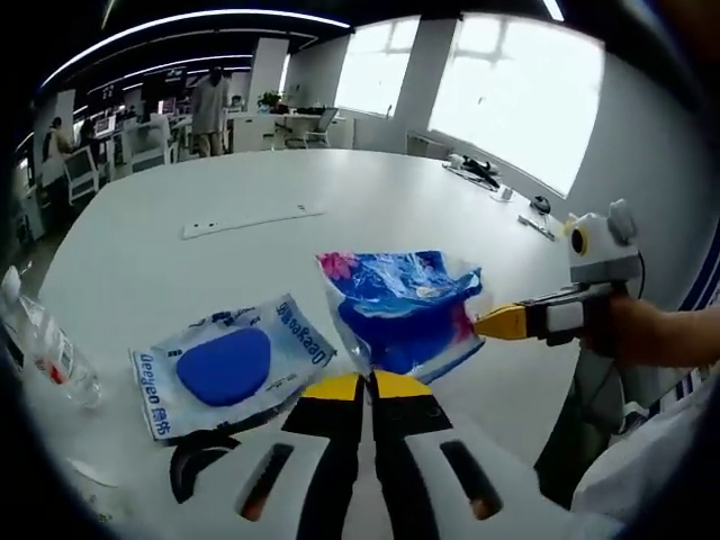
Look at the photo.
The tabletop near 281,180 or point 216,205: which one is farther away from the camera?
tabletop near 281,180

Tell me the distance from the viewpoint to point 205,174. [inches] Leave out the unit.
21.8

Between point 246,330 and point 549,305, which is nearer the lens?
point 549,305

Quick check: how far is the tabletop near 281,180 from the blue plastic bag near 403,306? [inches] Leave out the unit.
22.9

